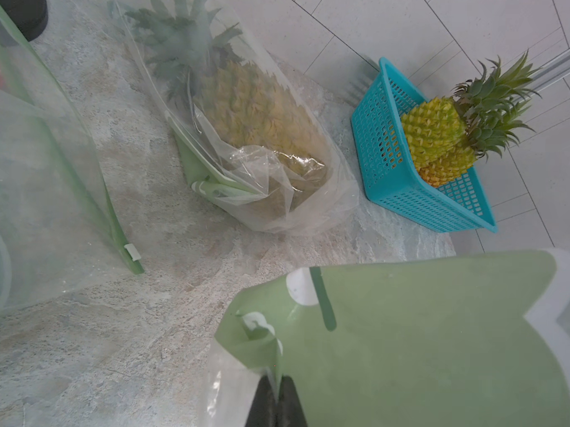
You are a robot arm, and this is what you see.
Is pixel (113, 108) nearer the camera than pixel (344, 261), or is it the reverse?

Pixel (113, 108)

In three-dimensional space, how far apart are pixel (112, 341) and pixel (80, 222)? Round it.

0.09 m

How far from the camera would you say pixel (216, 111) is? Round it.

0.24 m

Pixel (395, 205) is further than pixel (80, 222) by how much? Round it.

0.30 m

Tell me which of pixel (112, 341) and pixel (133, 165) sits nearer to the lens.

Pixel (112, 341)

